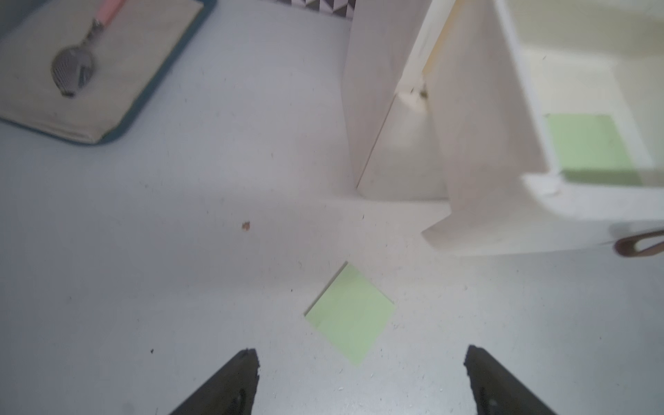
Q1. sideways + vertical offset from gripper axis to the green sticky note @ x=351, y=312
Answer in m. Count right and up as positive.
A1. [0.005, -0.131]

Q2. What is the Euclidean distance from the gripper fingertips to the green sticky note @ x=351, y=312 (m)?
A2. 0.190

